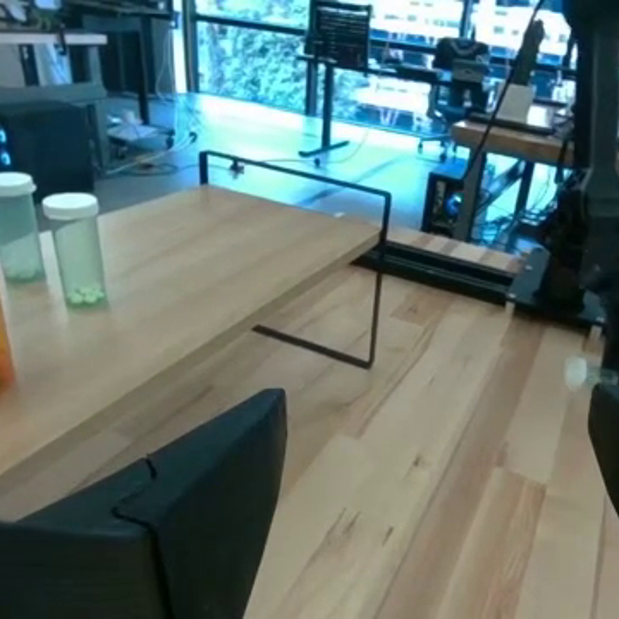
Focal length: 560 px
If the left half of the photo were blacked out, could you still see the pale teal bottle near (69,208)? no
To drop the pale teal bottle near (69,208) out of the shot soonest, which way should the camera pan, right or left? right
